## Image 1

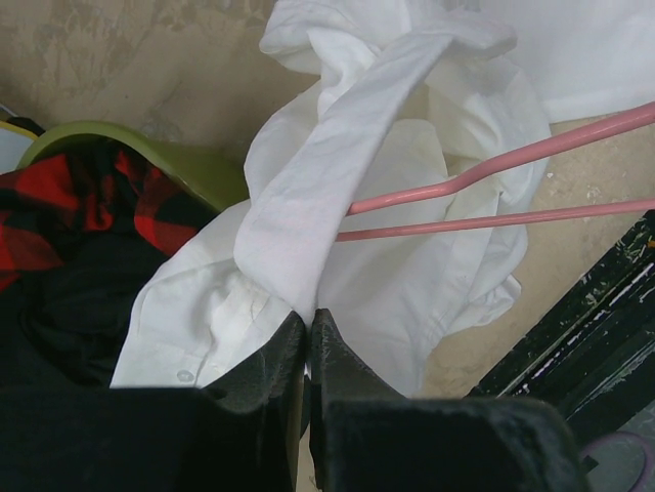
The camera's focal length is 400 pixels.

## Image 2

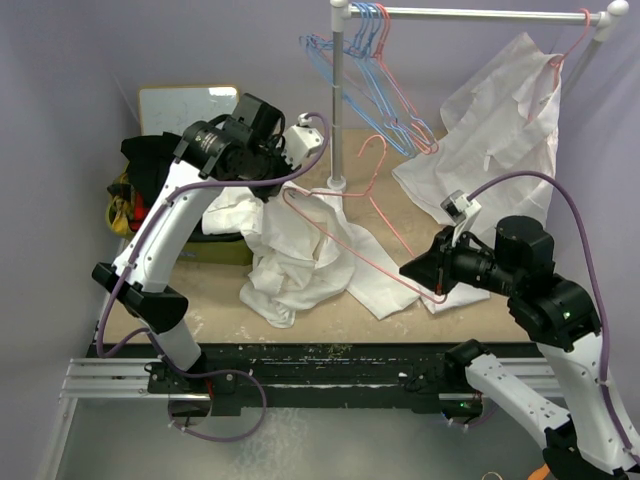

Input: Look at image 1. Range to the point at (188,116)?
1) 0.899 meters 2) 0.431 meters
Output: 2
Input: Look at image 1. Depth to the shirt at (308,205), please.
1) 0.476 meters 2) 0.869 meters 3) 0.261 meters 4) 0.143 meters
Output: 4
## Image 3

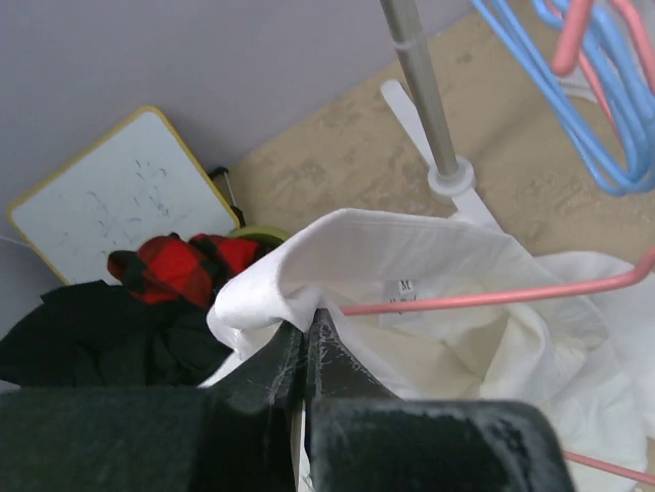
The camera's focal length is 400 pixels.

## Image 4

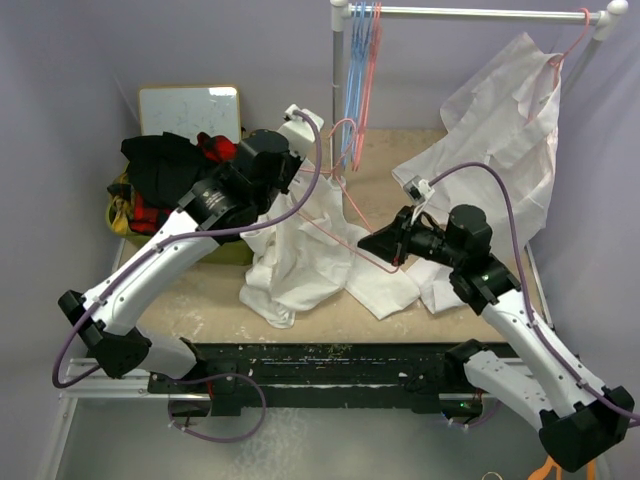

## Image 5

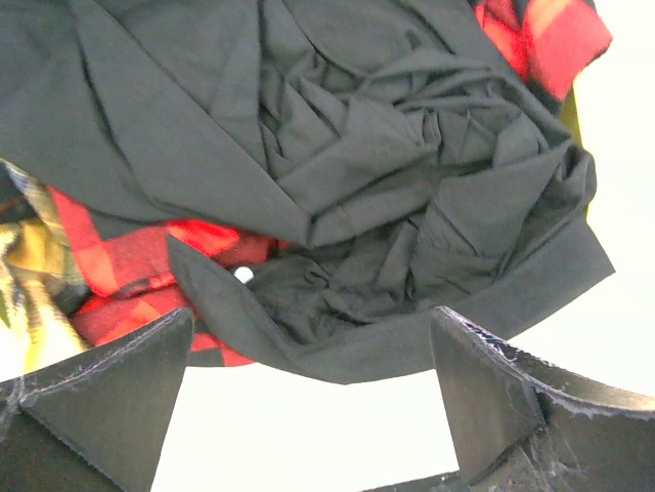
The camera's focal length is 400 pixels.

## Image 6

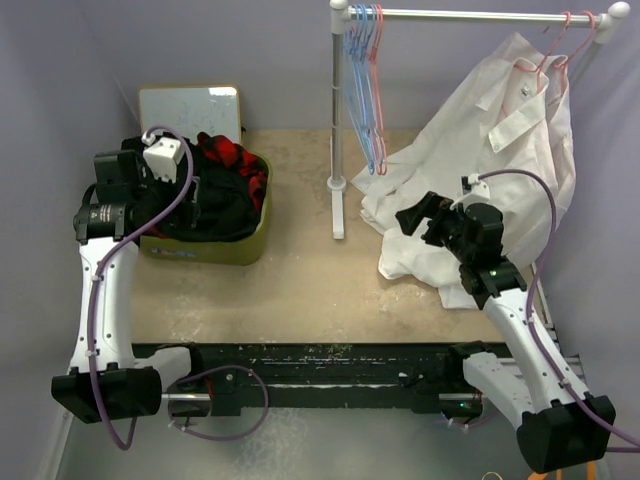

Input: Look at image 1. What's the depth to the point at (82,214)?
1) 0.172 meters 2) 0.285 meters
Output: 2
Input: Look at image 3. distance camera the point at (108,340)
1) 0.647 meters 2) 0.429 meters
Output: 2
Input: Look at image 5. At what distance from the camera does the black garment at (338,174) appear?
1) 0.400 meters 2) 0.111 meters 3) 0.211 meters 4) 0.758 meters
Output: 3
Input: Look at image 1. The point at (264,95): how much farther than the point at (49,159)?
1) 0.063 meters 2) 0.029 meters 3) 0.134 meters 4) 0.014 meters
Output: 3
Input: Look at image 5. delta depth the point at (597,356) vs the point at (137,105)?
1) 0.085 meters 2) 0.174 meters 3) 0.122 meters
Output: 3
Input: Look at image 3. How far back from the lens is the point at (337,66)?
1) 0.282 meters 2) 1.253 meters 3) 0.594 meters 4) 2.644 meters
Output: 3
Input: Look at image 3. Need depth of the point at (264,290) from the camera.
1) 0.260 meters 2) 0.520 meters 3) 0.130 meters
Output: 3
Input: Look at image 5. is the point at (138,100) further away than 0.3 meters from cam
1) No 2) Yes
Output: 1
